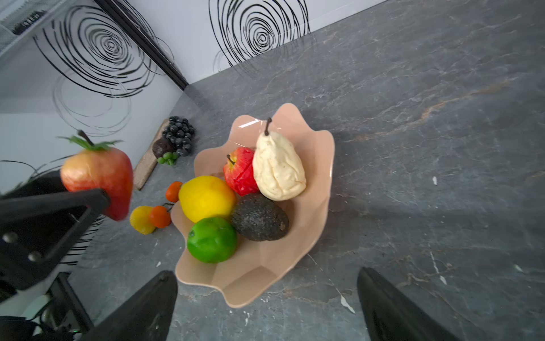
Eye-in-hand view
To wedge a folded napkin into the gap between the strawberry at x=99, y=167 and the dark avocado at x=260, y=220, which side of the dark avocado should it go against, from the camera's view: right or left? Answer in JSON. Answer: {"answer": "left"}
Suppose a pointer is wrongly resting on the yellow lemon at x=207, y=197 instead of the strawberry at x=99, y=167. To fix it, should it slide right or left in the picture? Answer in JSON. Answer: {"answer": "left"}
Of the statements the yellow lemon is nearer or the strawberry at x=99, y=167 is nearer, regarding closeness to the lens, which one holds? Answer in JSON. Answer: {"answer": "the strawberry is nearer"}
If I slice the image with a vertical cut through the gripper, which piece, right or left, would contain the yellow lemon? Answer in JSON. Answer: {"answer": "left"}
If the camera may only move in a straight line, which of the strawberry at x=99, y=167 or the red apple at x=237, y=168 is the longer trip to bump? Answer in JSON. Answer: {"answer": "the red apple"}
